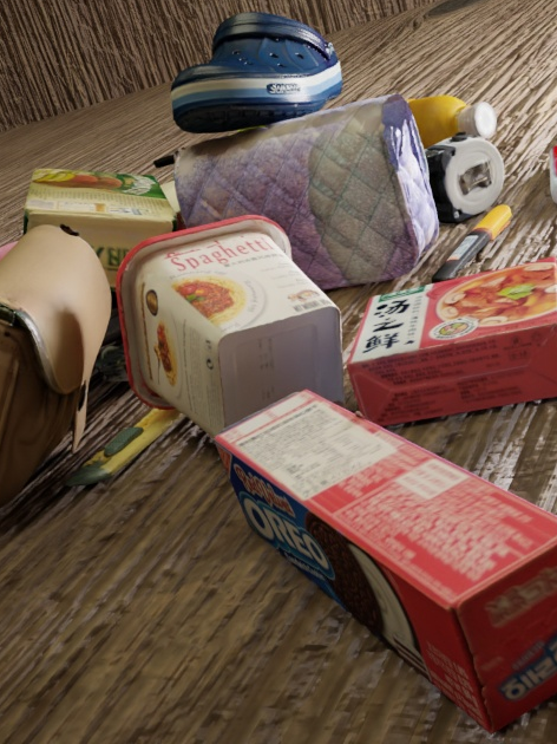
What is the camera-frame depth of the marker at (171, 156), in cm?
98.2
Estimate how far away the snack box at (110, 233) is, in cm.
89.6
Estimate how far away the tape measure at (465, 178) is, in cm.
89.9
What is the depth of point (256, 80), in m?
0.877
